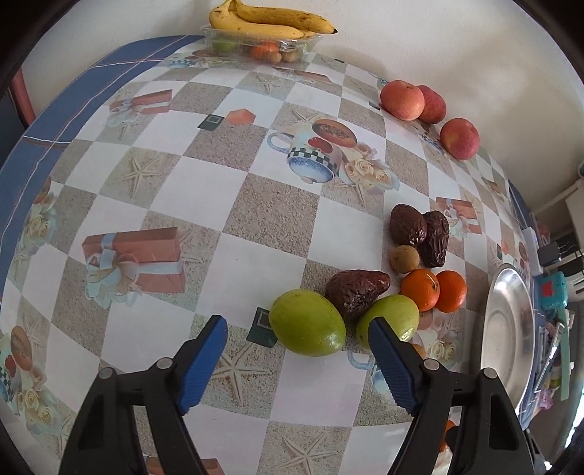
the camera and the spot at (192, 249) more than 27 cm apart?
nope
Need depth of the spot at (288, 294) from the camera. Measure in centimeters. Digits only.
12.8
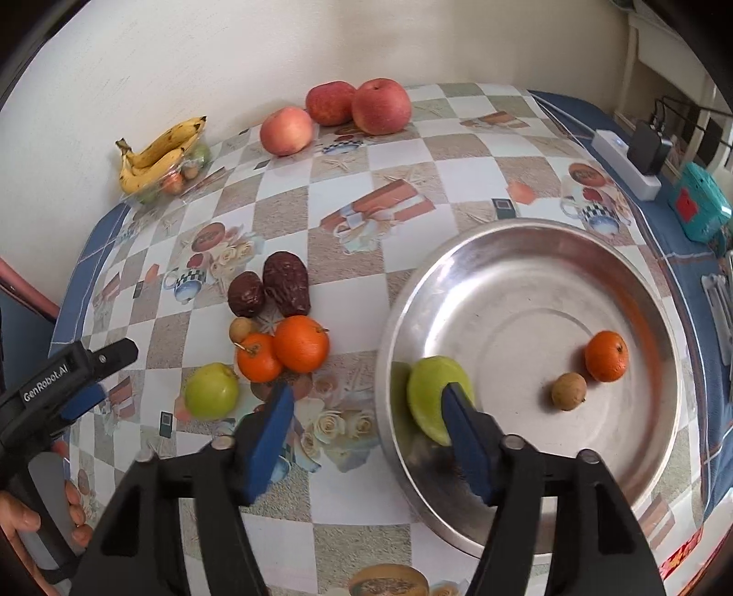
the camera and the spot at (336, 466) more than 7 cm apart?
yep
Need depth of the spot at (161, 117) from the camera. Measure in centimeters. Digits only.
32.6
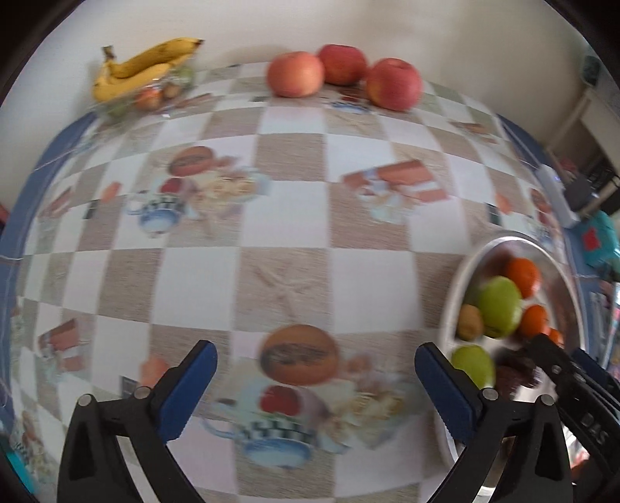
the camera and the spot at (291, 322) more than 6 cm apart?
yep
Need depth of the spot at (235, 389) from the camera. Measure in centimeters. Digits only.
13.1
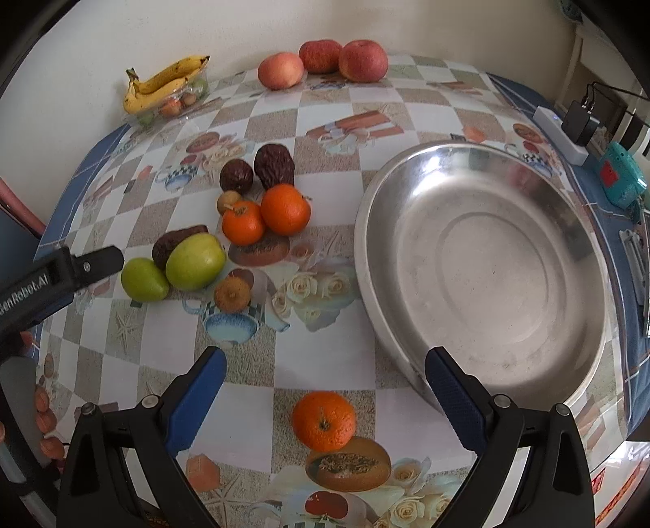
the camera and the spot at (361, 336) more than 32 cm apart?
nope
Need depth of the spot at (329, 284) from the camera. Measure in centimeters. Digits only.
17.4
